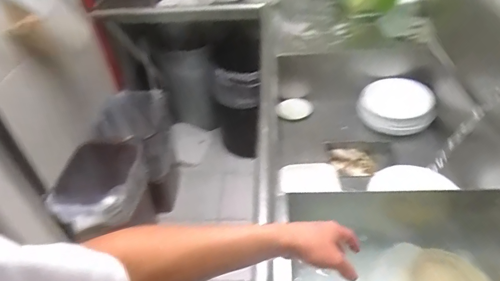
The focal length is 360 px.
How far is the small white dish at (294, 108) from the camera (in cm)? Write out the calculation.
Edge pixels: (276, 112), (313, 106)
Physical span ≈ 14.2 cm
Span in the image = sqrt((313 - 276)^2 + (112 - 106)^2) = 37 px
Depth = focal length * physical span / span in the image = 360 * 14.2 / 37 = 138.2 cm
